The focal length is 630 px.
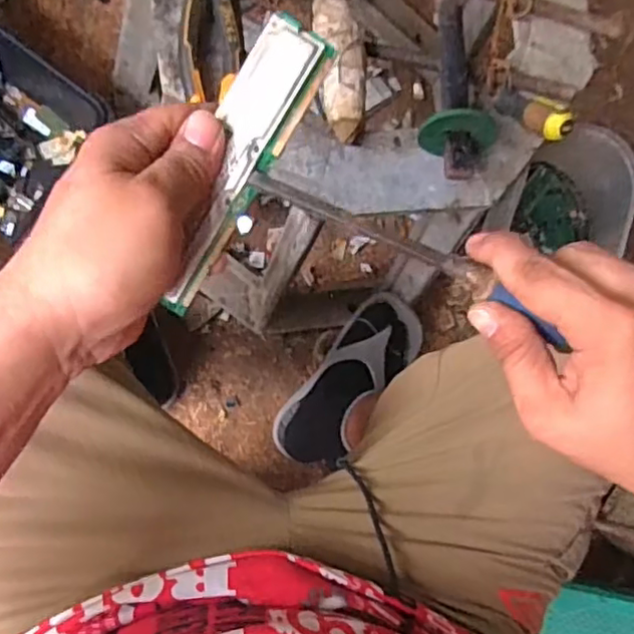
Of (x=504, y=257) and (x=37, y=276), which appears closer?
(x=37, y=276)

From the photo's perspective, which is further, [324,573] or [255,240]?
[255,240]

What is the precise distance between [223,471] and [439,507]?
0.152 metres

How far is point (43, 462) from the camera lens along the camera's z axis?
37.6 cm

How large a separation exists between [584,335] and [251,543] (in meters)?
0.245

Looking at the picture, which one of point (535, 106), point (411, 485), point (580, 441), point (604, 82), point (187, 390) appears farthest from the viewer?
point (604, 82)

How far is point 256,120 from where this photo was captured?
28.5cm

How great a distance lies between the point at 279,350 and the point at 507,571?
1.703 ft

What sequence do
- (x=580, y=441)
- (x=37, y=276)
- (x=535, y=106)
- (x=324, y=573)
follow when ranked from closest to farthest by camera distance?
(x=37, y=276) < (x=580, y=441) < (x=324, y=573) < (x=535, y=106)

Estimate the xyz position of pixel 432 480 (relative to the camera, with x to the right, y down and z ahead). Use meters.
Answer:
(0.081, 0.115, 0.433)

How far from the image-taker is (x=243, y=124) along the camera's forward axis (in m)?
0.285

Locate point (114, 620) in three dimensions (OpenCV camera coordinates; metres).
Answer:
(-0.118, 0.177, 0.346)

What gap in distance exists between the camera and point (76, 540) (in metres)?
0.379

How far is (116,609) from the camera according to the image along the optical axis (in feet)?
1.143

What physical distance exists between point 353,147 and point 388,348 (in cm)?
33.9

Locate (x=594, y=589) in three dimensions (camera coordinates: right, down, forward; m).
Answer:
(0.372, 0.366, 0.813)

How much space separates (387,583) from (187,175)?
27.3 centimetres

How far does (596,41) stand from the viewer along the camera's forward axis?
1.077 metres

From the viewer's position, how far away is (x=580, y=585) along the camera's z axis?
32.30 inches

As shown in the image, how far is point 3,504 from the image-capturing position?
36.4 cm

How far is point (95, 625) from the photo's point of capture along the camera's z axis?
34.5 centimetres

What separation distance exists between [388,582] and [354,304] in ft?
1.860

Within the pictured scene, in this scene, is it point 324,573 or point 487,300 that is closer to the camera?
point 487,300
